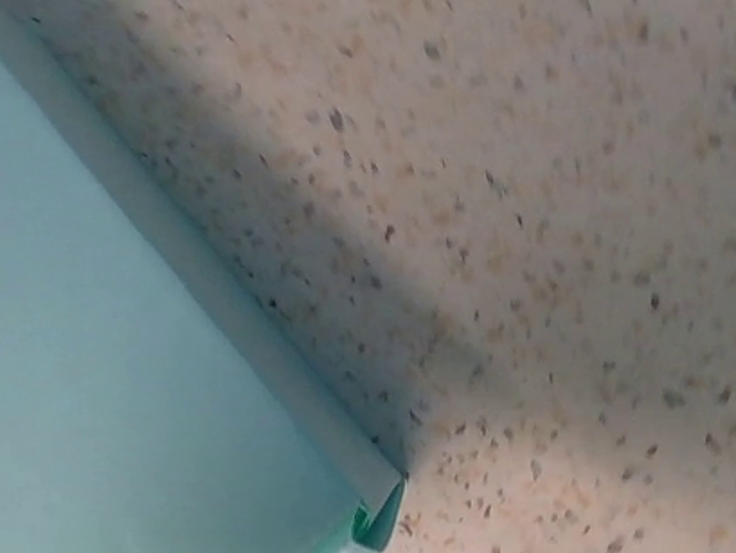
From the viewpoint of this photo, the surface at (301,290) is 17cm away.
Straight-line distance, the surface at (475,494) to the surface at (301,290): 6cm.
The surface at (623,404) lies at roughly 15cm from the camera.
